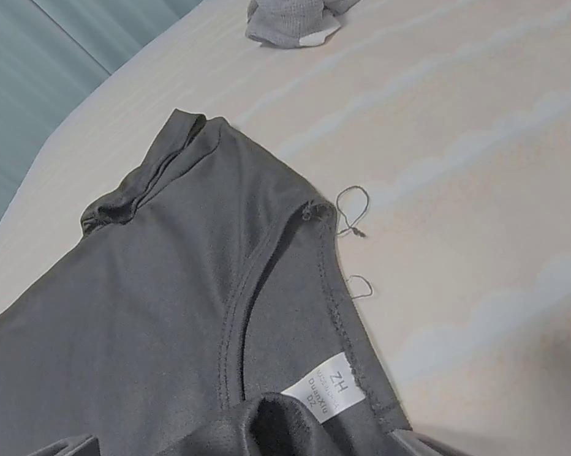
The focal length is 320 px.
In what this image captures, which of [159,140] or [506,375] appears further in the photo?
[159,140]

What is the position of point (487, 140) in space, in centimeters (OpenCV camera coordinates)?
(10.1, -4.6, 14.9)

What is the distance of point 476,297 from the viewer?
0.111 metres

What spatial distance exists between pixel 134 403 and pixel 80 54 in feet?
5.360

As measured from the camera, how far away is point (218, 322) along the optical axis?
152mm

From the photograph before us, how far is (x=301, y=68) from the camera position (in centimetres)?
27.6

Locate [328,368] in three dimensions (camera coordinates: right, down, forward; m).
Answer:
(0.018, 0.053, 0.115)

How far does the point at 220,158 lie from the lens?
23.7cm

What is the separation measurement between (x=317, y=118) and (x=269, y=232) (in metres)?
0.100

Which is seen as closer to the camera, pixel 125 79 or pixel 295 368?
pixel 295 368

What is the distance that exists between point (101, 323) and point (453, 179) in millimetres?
239

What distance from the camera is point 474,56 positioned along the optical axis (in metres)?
0.189

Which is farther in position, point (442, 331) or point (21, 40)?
point (21, 40)

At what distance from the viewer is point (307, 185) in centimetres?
17.7

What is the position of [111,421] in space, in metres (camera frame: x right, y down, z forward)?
(-0.100, 0.111, 0.144)

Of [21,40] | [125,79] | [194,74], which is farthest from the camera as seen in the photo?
[21,40]

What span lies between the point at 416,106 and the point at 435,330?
0.134 meters

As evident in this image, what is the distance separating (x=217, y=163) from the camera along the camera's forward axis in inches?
9.26

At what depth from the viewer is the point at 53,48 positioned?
3.751 ft

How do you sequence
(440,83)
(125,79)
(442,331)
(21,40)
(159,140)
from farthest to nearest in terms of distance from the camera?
(21,40)
(125,79)
(159,140)
(440,83)
(442,331)

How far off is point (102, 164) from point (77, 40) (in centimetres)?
125.1

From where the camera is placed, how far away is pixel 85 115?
2.631 feet

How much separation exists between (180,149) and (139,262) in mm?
115
